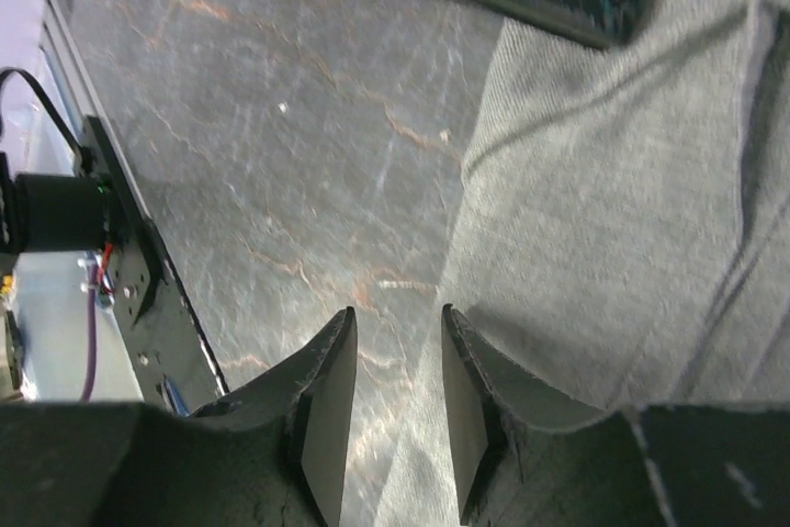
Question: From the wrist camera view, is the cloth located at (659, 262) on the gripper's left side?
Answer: no

